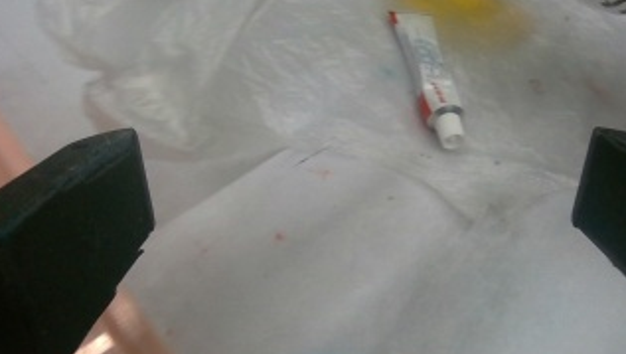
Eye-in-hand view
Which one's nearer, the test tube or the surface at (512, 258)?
no test tube in view

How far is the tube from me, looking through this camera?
10.1 in

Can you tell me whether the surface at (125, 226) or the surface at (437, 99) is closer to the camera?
the surface at (125, 226)

